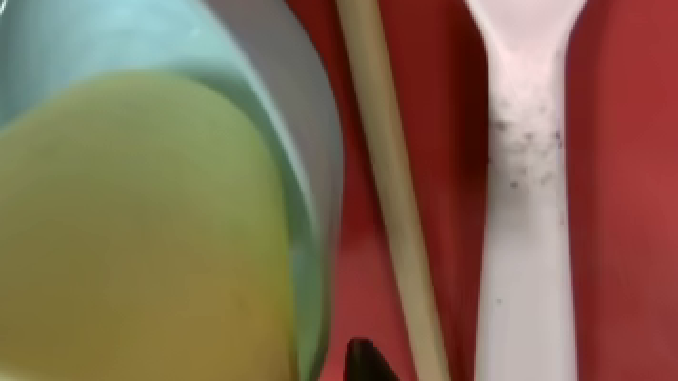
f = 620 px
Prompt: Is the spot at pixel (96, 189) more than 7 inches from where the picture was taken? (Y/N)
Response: N

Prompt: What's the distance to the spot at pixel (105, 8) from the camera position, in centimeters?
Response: Roughly 12.1 centimeters.

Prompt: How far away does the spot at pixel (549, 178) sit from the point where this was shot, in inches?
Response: It's about 4.5 inches away.

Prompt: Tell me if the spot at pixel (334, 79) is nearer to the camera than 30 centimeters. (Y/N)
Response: Y

